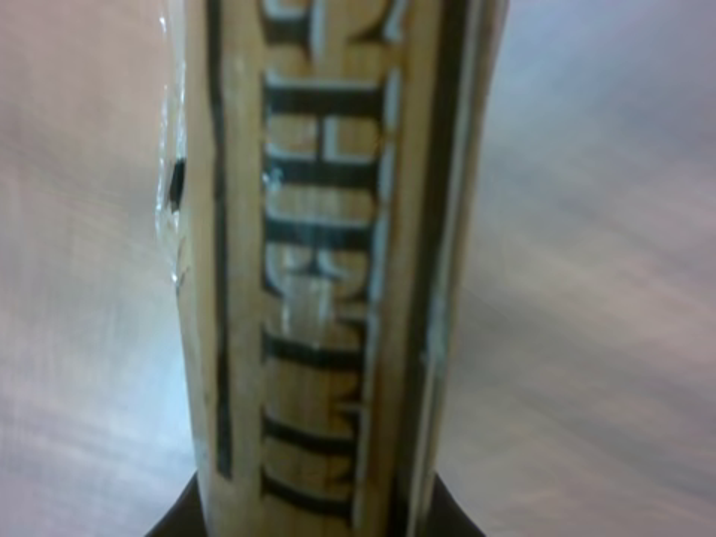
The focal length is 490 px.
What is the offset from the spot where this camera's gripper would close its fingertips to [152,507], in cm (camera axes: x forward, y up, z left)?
(9.8, -6.5, 7.6)

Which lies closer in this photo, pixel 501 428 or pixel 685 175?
pixel 685 175

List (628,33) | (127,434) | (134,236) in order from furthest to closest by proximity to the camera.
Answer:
(127,434) > (134,236) > (628,33)

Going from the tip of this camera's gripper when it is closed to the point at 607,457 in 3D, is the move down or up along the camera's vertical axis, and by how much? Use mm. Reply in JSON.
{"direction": "down", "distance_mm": 31}

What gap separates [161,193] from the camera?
0.159 metres

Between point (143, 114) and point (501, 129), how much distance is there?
0.113 m

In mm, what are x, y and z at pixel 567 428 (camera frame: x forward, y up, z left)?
(173, -55, -71)

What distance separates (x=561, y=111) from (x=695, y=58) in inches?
1.42

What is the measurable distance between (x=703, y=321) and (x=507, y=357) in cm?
5.9

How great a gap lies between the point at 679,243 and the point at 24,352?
232 millimetres

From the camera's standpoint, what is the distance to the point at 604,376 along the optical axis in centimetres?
16.7

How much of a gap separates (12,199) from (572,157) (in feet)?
0.615

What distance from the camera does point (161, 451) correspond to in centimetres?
18.5

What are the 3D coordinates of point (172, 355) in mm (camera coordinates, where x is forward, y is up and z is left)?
(174, -32, 69)

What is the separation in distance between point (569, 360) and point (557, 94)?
84 millimetres

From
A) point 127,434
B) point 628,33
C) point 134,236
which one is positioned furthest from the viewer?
point 127,434

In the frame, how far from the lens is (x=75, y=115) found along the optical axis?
153 mm

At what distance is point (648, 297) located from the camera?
159mm

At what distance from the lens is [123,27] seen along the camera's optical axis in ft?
0.477

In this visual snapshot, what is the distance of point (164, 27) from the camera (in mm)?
145

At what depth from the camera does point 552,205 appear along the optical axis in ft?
0.503

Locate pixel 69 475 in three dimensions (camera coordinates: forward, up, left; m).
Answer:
(0.191, -0.087, 0.121)

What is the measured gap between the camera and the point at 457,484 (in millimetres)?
181

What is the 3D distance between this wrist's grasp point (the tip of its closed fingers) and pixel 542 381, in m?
0.102

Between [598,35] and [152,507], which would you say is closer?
[598,35]

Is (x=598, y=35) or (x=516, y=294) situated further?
(x=516, y=294)

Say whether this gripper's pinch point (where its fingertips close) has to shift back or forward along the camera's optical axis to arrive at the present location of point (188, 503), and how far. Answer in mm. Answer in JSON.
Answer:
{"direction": "back", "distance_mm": 35}
